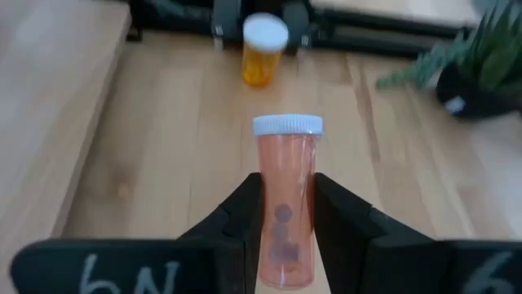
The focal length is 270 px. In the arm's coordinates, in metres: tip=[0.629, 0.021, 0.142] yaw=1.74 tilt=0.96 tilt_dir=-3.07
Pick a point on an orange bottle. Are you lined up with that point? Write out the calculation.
Orange bottle: pixel (287, 133)
Spot straight below the gripper: (286, 190)
Error right in the picture ~ -0.006 m
Error up in the picture ~ 0.007 m
Picture right, in the arm's axes = (cos(yaw), sin(yaw)) = (cos(1.74), sin(1.74)) = (-0.168, 0.986)
Picture up, in the arm's axes = (-sin(yaw), cos(yaw)) = (-0.986, -0.168)
Move = error right * picture right + error up * picture up = -0.006 * (-0.168, 0.986) + 0.007 * (-0.986, -0.168) = (-0.006, -0.007) m
Goal = tip + move = (0.629, 0.021) + (-0.006, -0.007) = (0.623, 0.014) m
Distance to move = sqrt((-0.006)**2 + (-0.007)**2) = 0.009 m
Lined up (within 0.02 m)? 0.009 < 0.02, so yes
